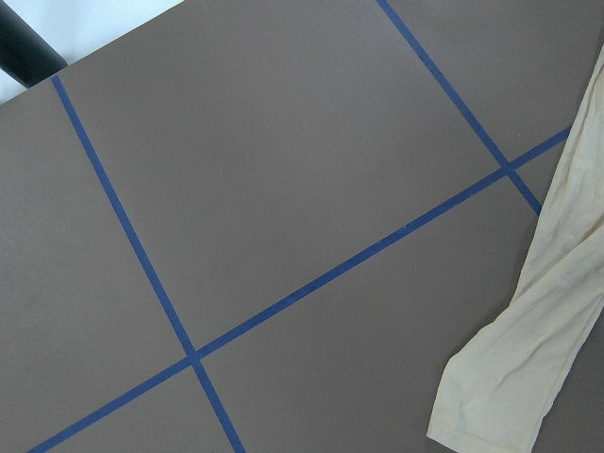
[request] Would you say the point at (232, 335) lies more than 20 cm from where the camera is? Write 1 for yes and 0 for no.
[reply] 1
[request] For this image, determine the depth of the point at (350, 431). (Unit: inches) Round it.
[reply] Roughly 17 in.
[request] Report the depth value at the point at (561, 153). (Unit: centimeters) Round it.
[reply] I'd say 48 cm.
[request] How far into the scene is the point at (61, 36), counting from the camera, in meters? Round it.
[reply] 0.67 m.
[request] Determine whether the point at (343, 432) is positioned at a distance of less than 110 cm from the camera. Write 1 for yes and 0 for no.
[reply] 1
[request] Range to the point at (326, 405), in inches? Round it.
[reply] Estimated at 18 in.
